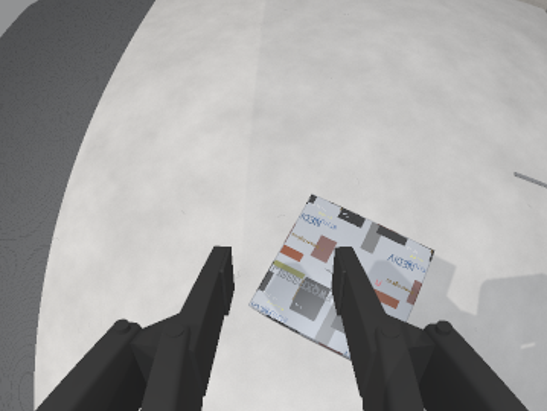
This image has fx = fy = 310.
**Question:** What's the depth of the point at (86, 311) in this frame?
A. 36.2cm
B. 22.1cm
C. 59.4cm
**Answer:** B.

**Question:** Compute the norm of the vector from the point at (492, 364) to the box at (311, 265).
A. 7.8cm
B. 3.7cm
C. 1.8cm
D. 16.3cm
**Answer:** D.

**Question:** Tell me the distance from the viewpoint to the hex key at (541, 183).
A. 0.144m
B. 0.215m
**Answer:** B.

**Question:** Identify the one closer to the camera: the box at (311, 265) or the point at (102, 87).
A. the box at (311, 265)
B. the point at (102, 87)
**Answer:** A.

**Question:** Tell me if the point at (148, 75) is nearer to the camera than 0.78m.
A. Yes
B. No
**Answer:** A.

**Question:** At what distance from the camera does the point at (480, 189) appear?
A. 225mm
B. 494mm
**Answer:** A.

